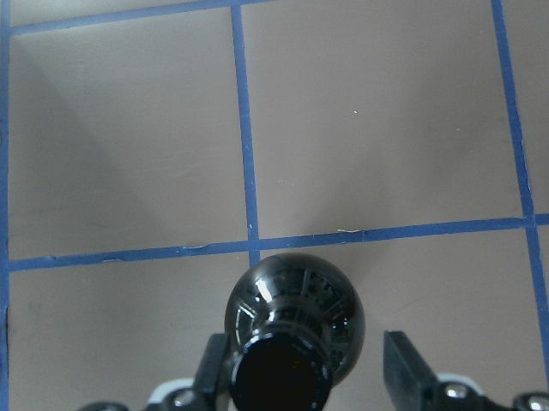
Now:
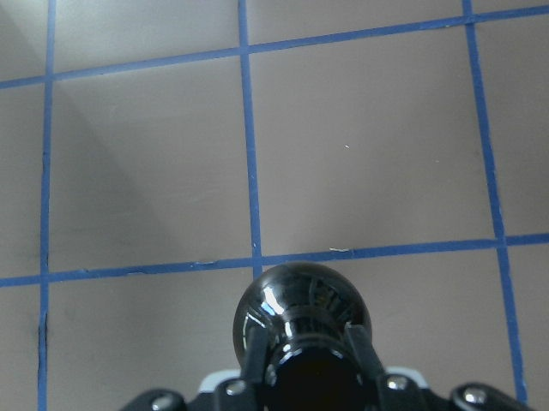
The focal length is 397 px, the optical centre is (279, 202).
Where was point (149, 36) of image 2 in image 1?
out of view
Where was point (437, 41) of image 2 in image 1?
out of view
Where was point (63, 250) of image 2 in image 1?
[26, 234]
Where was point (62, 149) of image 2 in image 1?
[21, 116]
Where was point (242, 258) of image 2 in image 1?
[236, 241]
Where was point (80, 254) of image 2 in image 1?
[45, 239]
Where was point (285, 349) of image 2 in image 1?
moved
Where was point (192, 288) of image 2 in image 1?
[178, 277]
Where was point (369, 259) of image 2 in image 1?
[382, 241]
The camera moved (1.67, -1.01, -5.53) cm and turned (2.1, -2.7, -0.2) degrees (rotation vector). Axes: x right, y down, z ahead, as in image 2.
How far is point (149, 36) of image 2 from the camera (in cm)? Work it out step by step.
In image 1: out of view, so can't triangulate
Estimated depth ≈ 47.0 cm
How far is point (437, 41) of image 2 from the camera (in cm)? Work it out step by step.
In image 1: out of view, so can't triangulate
Estimated depth ≈ 42.5 cm
